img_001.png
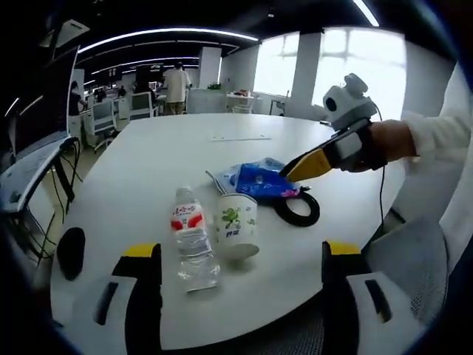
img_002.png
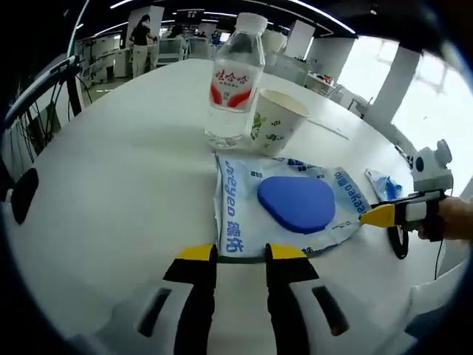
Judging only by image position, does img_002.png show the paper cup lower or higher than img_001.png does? Higher
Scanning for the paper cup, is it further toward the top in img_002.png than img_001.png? Yes
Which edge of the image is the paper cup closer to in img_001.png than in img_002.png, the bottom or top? Bottom
